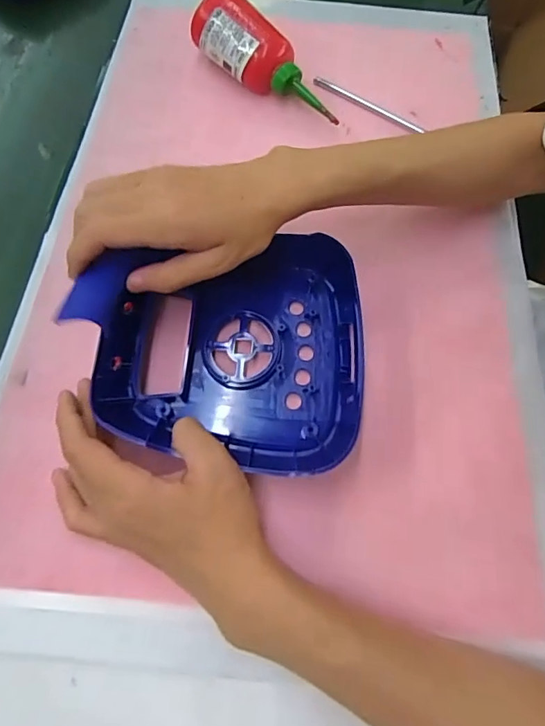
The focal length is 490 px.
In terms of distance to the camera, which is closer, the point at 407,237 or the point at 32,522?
the point at 32,522

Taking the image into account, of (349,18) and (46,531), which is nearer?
(46,531)

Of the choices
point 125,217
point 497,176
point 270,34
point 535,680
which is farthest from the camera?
point 270,34

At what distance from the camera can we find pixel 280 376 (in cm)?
36.9

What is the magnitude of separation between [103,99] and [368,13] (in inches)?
12.27

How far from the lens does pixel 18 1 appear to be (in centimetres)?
50.2

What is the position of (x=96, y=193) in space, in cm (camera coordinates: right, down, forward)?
(-10.5, -10.4, 28.1)

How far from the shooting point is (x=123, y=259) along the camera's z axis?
0.29 m

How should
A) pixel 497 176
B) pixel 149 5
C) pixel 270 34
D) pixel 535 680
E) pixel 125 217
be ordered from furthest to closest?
pixel 149 5
pixel 270 34
pixel 497 176
pixel 535 680
pixel 125 217

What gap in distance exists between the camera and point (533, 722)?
0.29m

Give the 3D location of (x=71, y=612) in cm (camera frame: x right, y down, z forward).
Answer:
(-11.9, 13.9, 34.1)

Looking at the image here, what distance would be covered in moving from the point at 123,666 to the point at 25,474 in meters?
0.13

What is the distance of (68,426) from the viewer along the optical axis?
0.30 meters

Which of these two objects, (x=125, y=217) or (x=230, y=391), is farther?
(x=230, y=391)

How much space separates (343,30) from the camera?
463 millimetres

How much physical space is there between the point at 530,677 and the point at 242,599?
16.2 cm

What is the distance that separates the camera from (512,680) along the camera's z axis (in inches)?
12.07

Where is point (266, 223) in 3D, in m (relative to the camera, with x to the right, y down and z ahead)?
(-0.004, -0.093, 0.303)

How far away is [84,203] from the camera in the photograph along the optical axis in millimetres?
279

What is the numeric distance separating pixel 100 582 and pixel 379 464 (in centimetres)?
19.5

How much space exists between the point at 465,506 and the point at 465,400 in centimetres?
7.0

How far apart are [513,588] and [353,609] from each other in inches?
4.41

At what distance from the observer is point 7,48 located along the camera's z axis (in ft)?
1.49
